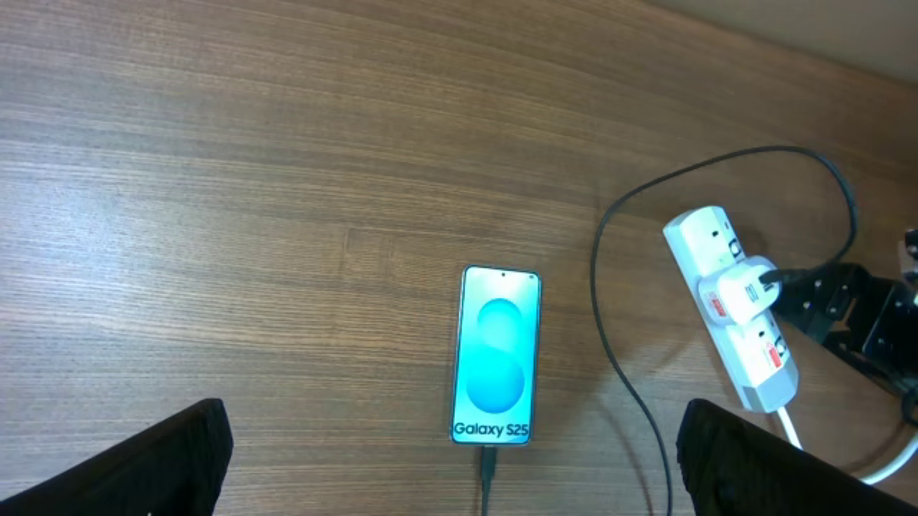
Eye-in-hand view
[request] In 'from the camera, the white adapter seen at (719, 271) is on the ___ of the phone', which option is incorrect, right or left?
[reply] left
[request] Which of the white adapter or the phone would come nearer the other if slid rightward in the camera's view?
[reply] the phone
